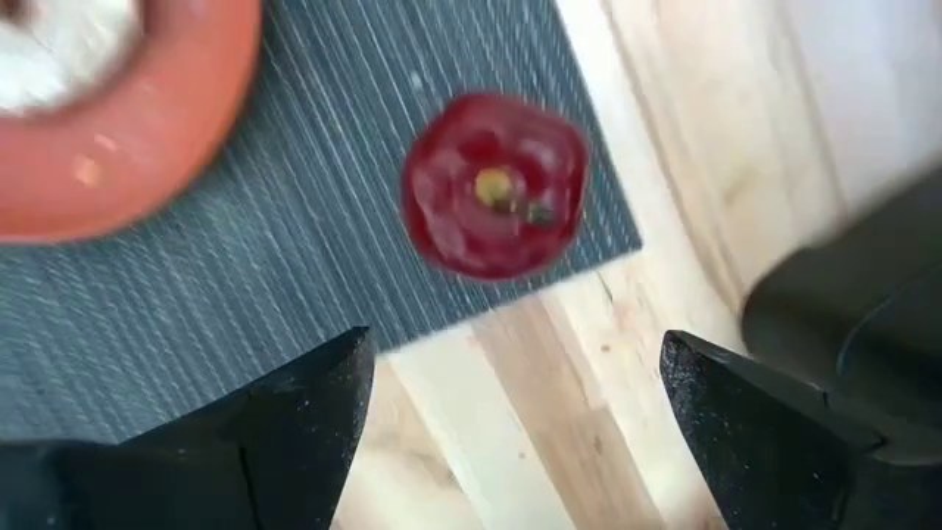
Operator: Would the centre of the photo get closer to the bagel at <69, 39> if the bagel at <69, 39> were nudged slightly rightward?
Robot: yes
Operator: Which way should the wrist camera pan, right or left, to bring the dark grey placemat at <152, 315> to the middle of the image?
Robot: left
